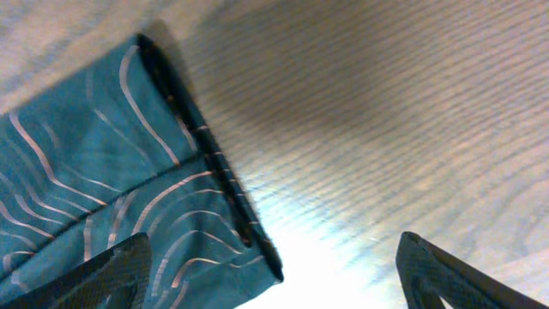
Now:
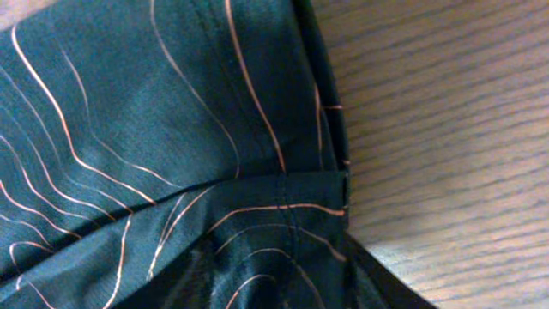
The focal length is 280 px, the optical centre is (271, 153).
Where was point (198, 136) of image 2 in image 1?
[126, 157]
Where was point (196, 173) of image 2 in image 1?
[128, 181]
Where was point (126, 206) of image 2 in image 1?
[87, 210]
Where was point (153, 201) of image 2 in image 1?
[105, 203]
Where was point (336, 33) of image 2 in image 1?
[195, 89]
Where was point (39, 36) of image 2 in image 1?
[25, 114]
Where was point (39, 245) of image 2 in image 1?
[25, 253]
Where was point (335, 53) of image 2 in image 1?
[196, 100]
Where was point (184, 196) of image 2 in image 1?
[123, 197]
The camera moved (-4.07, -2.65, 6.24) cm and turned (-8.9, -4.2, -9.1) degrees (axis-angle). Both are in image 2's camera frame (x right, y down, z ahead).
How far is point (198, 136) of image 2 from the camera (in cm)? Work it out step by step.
Match in image 1: (126, 157)
Lens distortion: small
Corrected for the turn = (126, 157) rotated by (8.9, 4.2, 9.1) degrees = (154, 93)
Disparity in x = 154 - 198 = -44 px
Pixels from centre = 154 - 271 = -117 px
Depth = (focal length × move right - pixels from centre × move ahead) / disparity = (280 × (-4.07) - (-117) × 6.24) / (-44) = (-1139.6 - (-730.08)) / (-44) = -409.52 / (-44) = 9.3 cm
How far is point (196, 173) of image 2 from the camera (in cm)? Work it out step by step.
Match in image 1: (128, 181)
Lens distortion: small
Corrected for the turn = (128, 181) rotated by (8.9, 4.2, 9.1) degrees = (153, 117)
Disparity in y = 117 - 173 = -56 px
Pixels from centre = 117 - 153 = -36 px
Depth = (focal length × move down - pixels from centre × move ahead) / disparity = (280 × (-2.65) - (-36) × 6.24) / (-56) = (-742 - (-224.64)) / (-56) = -517.36 / (-56) = 9.2 cm
